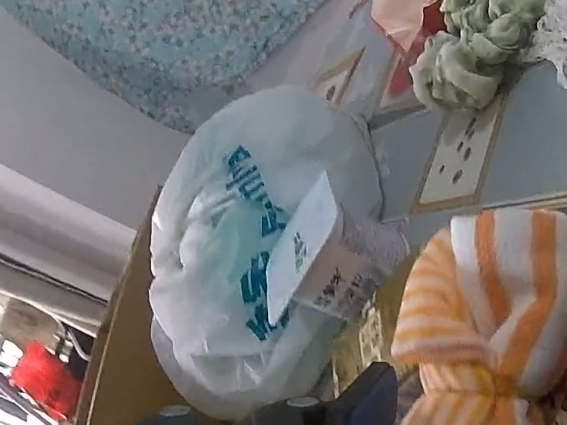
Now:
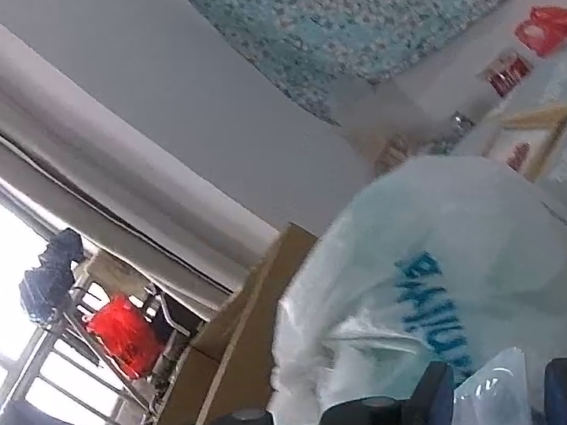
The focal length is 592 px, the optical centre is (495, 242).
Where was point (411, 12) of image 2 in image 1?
[252, 16]
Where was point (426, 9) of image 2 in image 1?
[266, 9]
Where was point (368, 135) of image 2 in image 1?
hidden
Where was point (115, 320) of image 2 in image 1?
[33, 369]
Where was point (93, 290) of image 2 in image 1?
[8, 347]
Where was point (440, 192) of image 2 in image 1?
[250, 110]
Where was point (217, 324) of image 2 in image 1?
[117, 299]
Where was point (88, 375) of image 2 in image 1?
out of view
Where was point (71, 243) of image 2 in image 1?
out of view
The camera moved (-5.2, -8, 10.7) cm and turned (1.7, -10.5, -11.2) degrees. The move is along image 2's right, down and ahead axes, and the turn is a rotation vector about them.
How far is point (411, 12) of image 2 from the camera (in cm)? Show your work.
Same point in image 1: (252, 16)
Lens distortion: too large to triangulate
Estimated depth: about 174.8 cm
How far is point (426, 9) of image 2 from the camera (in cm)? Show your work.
Same point in image 1: (266, 9)
Lens distortion: too large to triangulate
Estimated depth: about 174.1 cm
